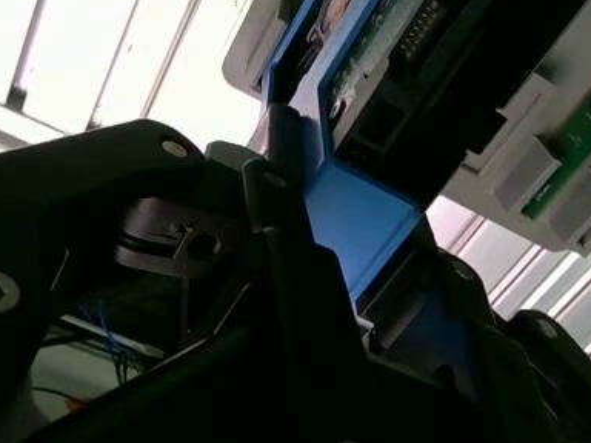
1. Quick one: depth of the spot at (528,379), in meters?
0.093 meters from the camera.
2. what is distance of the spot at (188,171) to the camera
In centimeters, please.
I'd say 10.7 centimeters.
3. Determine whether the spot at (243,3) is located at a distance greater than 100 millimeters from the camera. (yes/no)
Yes
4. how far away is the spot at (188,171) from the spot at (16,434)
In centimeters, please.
approx 5.3 centimeters
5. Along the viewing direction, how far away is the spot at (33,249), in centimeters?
7.5 centimeters or so.
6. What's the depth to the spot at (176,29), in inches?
10.9 inches, roughly.
